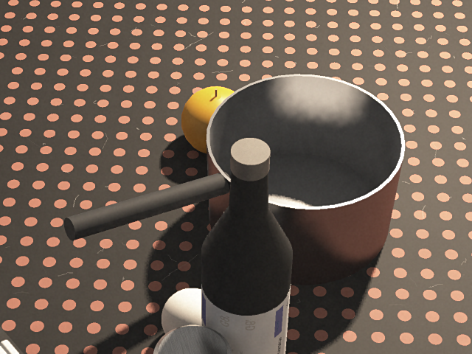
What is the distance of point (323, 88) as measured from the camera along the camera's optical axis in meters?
1.224

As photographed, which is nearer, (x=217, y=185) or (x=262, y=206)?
(x=262, y=206)

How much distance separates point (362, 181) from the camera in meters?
1.261

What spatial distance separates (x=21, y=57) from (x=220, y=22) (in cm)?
25.9

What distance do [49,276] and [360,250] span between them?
317mm

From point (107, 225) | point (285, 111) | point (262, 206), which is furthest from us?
point (285, 111)

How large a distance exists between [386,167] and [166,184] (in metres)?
0.242

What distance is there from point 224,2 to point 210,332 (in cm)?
65.0

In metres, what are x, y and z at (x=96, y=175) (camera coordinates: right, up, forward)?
(-0.155, 0.002, 1.268)

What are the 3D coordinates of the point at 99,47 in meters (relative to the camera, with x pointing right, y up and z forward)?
(-0.172, 0.163, 1.429)

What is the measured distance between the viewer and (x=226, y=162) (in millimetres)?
1245

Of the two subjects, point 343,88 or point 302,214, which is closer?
point 302,214

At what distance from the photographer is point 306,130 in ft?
4.160

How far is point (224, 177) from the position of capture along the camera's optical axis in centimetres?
110.5

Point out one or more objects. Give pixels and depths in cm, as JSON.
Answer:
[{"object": "bottle", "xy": [248, 261], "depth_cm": 90.6}]

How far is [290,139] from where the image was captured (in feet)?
4.190

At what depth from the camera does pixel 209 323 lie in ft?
3.193

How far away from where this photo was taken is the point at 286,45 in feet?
4.721
